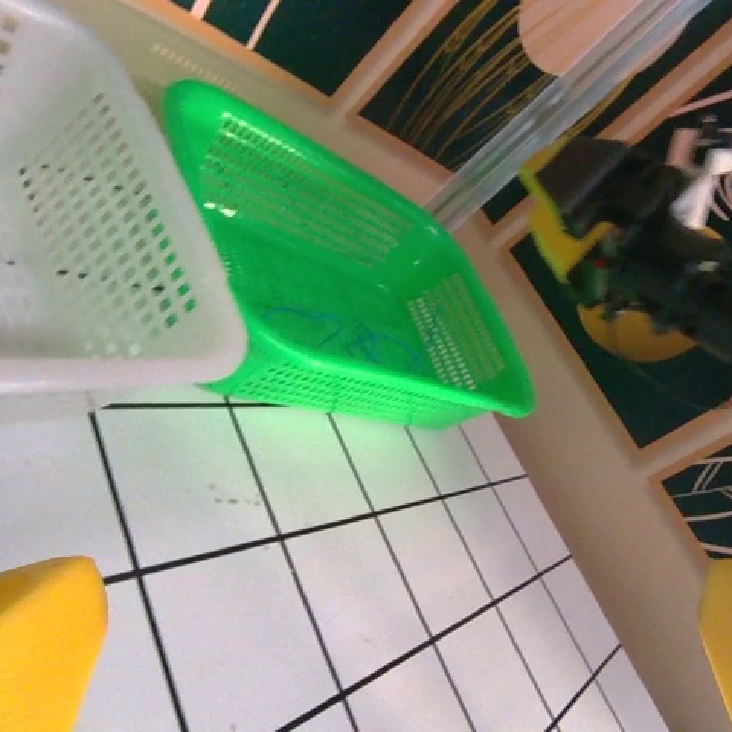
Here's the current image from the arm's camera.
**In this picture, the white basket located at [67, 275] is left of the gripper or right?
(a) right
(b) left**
(b)

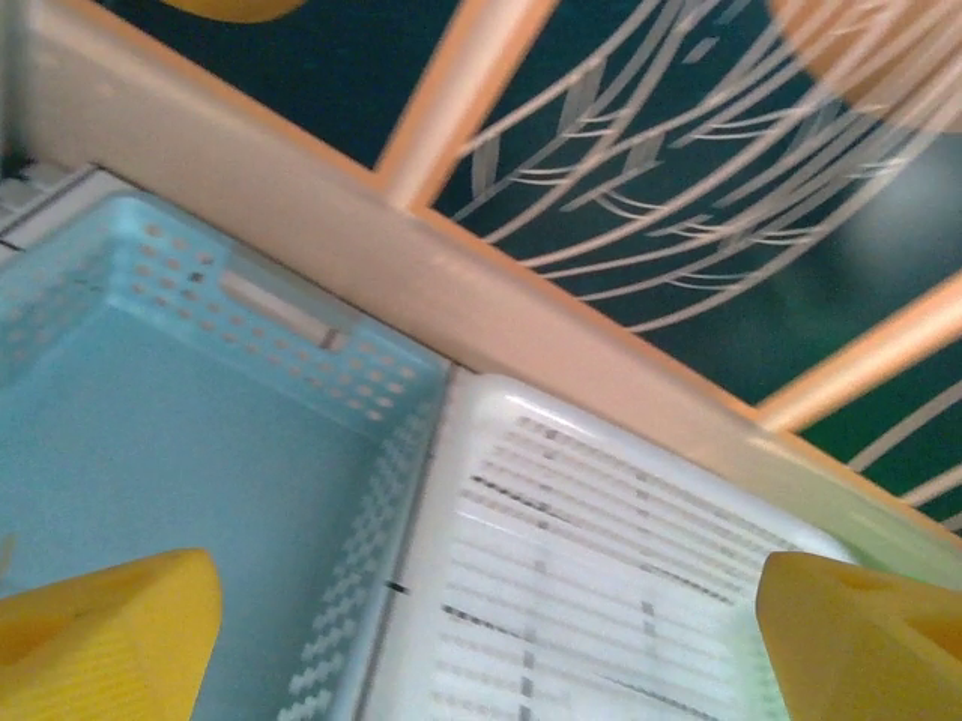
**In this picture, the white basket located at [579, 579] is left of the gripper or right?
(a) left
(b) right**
(b)

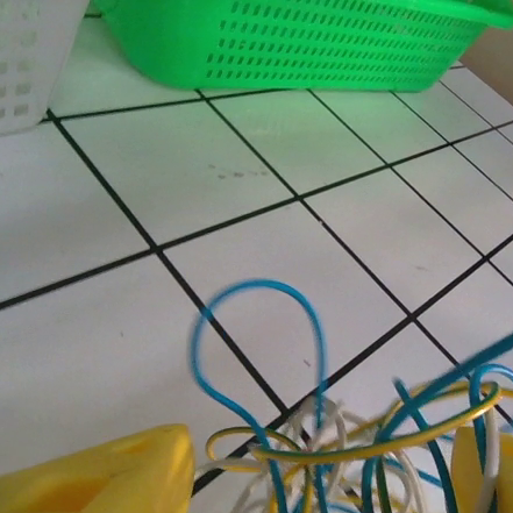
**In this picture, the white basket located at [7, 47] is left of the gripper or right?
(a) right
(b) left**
(b)

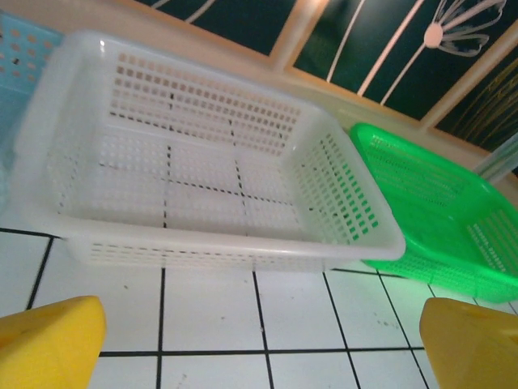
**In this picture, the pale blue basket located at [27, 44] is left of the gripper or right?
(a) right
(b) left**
(b)

